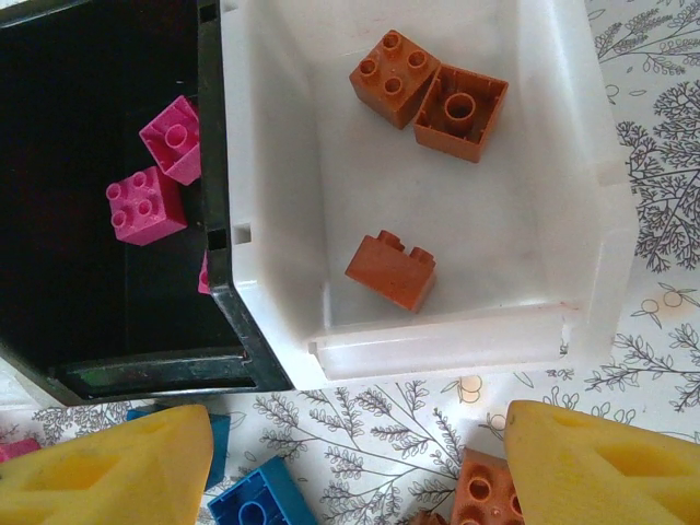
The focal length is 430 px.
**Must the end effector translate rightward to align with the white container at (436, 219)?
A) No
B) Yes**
B) Yes

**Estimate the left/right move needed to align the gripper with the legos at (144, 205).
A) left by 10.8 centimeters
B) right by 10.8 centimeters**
A) left by 10.8 centimeters

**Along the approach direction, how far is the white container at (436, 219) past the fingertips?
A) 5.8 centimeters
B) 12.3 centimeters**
B) 12.3 centimeters

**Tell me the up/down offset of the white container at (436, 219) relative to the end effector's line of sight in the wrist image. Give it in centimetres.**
Up by 0.4 centimeters

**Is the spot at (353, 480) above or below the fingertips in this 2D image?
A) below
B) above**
A) below

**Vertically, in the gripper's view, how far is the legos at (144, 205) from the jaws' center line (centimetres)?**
Up by 0.5 centimeters

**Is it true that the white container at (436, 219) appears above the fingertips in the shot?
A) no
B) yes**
B) yes

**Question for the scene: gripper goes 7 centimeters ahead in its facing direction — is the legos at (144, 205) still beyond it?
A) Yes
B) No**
A) Yes

